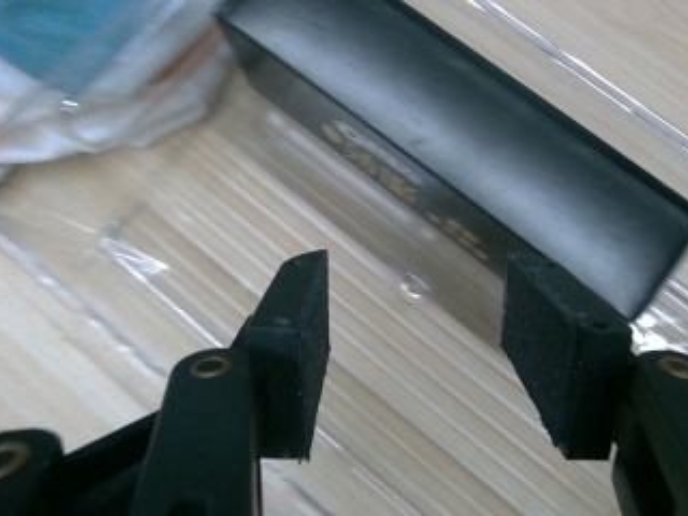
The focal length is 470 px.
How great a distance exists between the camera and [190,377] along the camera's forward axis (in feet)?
0.224

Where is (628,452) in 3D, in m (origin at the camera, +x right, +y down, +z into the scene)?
(0.043, 0.030, 0.068)

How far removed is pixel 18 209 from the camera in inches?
8.93

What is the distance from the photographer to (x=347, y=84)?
167 mm

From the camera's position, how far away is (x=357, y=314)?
8.17 inches

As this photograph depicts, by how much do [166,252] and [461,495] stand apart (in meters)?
0.166

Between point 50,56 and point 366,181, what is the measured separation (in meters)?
0.126

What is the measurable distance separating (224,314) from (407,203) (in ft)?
0.312

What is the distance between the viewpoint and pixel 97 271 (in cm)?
21.9

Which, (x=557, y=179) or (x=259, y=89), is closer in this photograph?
(x=557, y=179)

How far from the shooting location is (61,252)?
0.221 meters

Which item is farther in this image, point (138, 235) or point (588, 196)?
point (138, 235)

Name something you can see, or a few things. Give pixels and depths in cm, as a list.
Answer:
- black box (459, 138): 16.1 cm

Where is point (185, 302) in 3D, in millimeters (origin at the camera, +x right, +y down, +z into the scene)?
(-70, 20, 213)

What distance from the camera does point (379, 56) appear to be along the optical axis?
168 mm

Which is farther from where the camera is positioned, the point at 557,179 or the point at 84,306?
the point at 84,306

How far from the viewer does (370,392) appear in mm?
201

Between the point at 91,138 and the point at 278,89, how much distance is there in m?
0.087
